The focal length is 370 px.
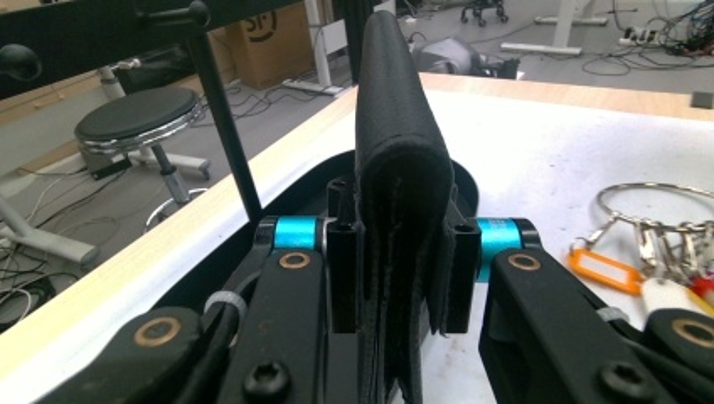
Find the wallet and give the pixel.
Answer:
(396, 127)

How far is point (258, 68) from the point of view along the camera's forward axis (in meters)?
2.392

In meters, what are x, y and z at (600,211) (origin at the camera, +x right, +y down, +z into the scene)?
(0.195, 0.007, 0.291)

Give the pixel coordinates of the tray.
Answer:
[209, 273]

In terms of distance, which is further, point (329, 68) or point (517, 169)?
point (329, 68)

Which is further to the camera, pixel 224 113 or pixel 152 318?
pixel 224 113

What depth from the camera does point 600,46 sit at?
2.355 meters

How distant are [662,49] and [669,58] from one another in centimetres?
15.9

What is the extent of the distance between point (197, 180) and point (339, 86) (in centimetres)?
107.7

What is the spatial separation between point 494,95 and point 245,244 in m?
0.408

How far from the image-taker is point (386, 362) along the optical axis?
0.097 meters

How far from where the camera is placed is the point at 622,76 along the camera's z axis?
1.991m

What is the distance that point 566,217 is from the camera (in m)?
0.290

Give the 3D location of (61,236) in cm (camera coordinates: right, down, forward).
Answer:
(-110.3, 12.8, 135.1)

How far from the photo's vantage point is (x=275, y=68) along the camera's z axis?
8.026 ft

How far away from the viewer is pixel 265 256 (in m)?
0.087

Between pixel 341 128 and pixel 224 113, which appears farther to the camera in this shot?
pixel 341 128

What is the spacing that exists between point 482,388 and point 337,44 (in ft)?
7.210

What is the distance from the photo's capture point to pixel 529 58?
2378mm
